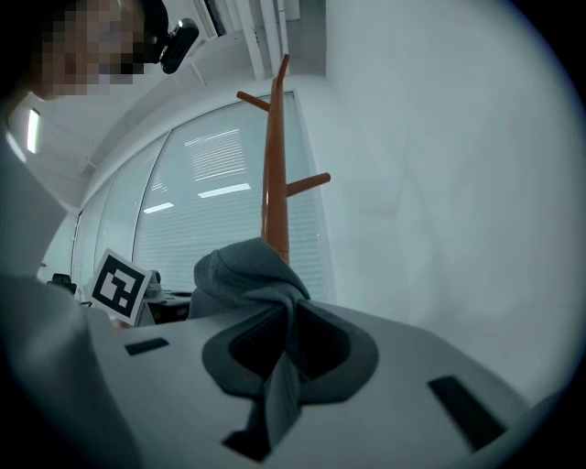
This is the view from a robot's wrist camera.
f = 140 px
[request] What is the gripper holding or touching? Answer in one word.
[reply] Cloth
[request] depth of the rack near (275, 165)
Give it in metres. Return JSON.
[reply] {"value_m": 0.157}
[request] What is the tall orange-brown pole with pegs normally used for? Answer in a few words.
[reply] Hanging coats and clothes
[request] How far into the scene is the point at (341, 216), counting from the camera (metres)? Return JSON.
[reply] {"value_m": 0.485}
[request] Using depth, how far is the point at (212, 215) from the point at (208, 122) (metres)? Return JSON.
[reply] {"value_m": 0.754}
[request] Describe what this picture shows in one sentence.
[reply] A gripper holds a piece of grey fabric near a wooden coat stand in a white room with glass panels and blinds, while a person with a blurred face leans in at the upper left.
